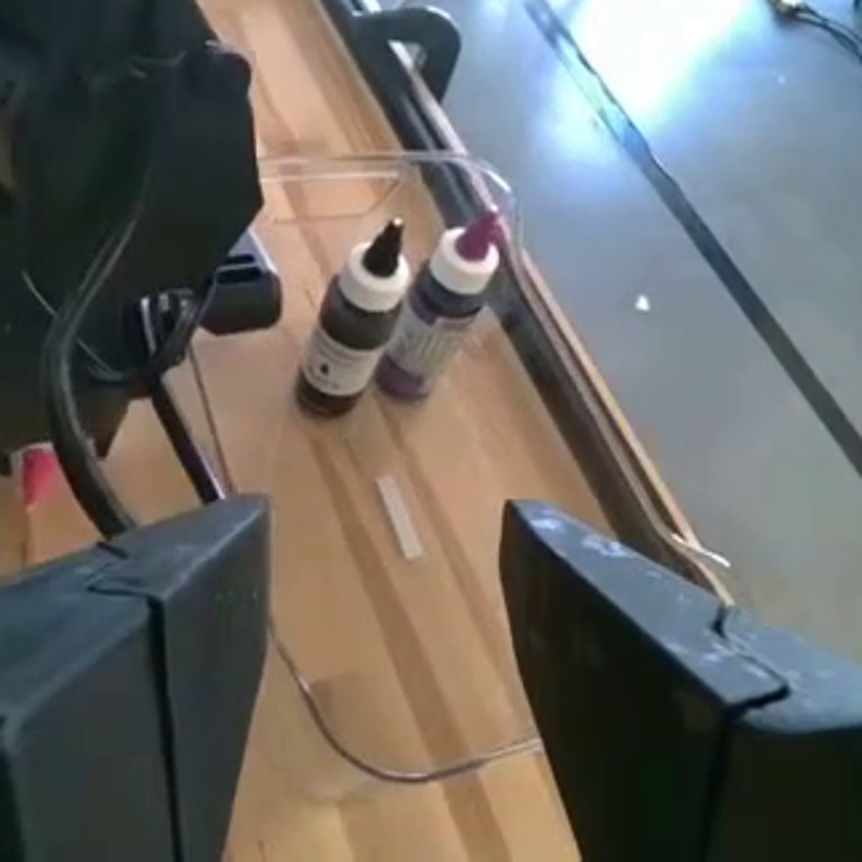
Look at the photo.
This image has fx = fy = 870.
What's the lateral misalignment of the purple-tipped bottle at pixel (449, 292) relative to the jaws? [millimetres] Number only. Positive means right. +49
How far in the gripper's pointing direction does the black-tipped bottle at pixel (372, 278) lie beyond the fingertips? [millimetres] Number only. 265
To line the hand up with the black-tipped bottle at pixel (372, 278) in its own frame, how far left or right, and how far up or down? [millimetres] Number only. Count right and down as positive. +13, +32
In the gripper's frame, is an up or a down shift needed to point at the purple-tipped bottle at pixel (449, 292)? down
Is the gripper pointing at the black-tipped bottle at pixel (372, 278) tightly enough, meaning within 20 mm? nope
